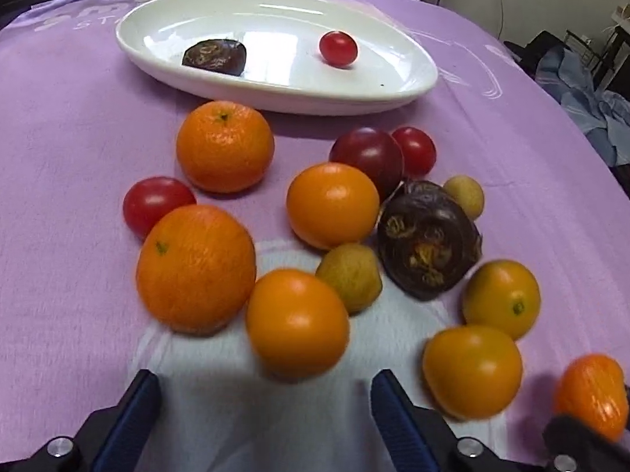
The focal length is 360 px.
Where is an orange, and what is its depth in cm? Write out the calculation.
Position in the image: (197, 263)
Opposite edges: (159, 321), (233, 217)
Size in pixels = √((233 - 159)² + (321 - 217)²) = 128 px
True size ≈ 4.2 cm
Depth = focal length × true size / size in pixels = 360 × 4.2 / 128 = 11.8 cm
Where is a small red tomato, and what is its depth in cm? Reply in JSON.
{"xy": [152, 197], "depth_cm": 13.3}
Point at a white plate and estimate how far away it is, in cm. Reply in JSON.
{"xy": [281, 27], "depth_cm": 27.8}
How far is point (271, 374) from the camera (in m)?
0.128
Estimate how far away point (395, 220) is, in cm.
14.0
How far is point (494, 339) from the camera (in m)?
0.111
